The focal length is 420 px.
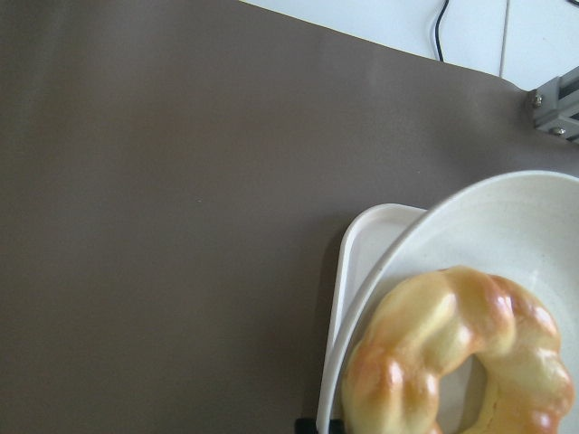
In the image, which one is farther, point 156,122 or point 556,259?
point 156,122

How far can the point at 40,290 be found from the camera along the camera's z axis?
0.789ft

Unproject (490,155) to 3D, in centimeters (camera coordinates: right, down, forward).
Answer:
(15.0, -4.7, 31.3)

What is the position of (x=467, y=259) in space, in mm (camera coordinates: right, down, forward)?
(79, 18, 187)

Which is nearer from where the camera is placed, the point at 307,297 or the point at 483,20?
the point at 307,297

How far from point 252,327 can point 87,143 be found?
0.15 m

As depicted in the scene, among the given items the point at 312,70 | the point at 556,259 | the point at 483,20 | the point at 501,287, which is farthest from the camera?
the point at 483,20

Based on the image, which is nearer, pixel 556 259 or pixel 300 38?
pixel 556 259

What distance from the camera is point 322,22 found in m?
0.30

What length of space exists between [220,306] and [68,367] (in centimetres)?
9.0

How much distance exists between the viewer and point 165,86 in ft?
0.90

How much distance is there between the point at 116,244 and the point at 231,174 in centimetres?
8.2

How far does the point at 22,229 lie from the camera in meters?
0.24

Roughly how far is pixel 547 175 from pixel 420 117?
137 mm

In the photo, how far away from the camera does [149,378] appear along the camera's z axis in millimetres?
245

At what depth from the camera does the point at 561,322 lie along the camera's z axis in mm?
212

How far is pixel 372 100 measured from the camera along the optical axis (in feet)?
0.99

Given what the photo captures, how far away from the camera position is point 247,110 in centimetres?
28.2

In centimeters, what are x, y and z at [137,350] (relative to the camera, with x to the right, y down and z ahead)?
(-8.9, 7.6, 24.6)

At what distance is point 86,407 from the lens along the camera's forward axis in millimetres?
236

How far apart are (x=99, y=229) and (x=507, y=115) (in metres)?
0.30

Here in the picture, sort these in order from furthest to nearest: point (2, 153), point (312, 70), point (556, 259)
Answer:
1. point (312, 70)
2. point (2, 153)
3. point (556, 259)

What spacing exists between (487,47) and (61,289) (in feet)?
1.14
